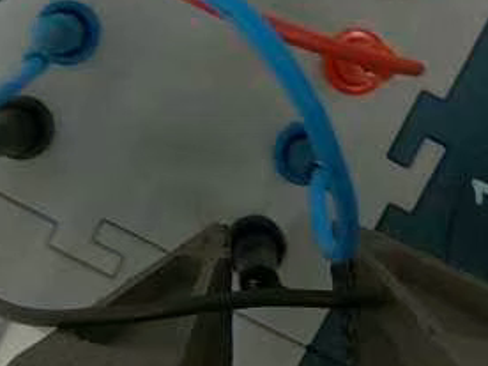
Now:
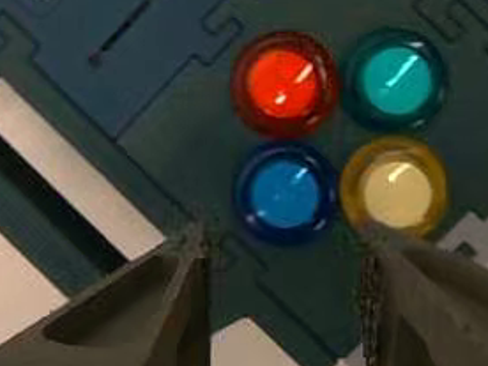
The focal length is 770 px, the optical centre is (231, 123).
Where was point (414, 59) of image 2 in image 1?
out of view
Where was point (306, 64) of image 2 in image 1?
out of view
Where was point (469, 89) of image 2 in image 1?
out of view
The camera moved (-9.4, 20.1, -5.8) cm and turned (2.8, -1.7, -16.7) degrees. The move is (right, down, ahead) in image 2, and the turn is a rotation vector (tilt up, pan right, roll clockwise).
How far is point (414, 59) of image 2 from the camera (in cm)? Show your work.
Same point in image 1: out of view, so can't triangulate
Depth ≈ 22.7 cm
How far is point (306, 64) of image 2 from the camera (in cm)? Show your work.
Same point in image 1: out of view, so can't triangulate
Depth ≈ 23.0 cm
